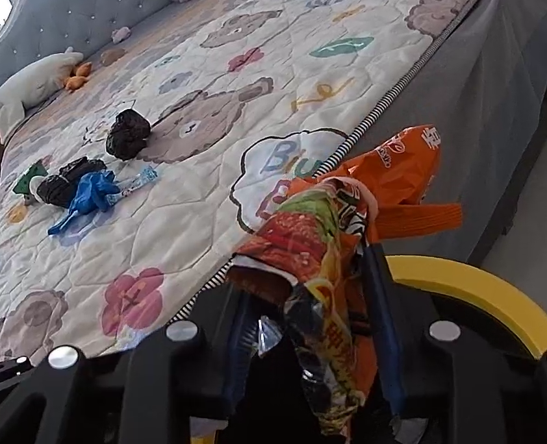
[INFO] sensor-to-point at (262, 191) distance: 39.3 cm.
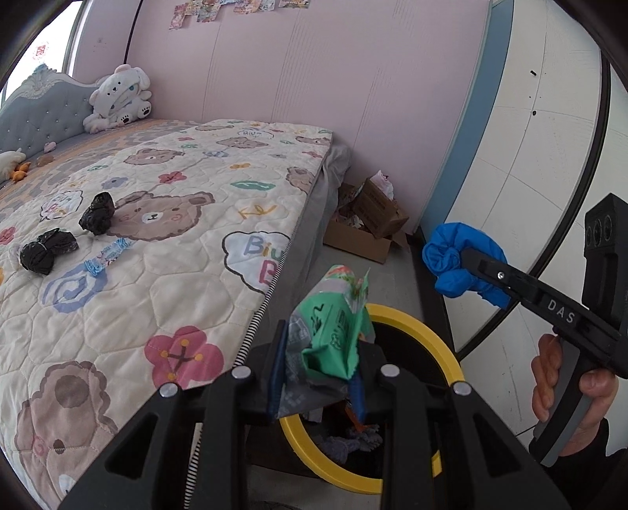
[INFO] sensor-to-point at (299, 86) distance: 127.0 cm.
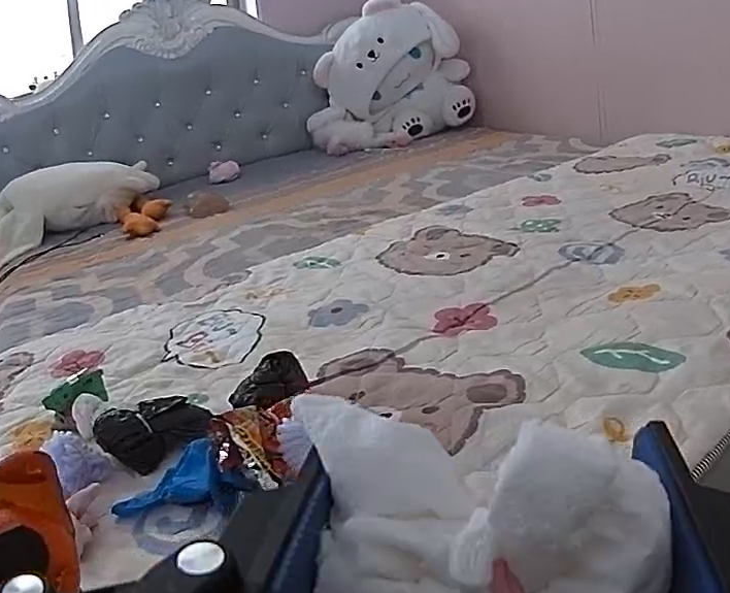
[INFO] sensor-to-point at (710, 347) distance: 56.7 cm.
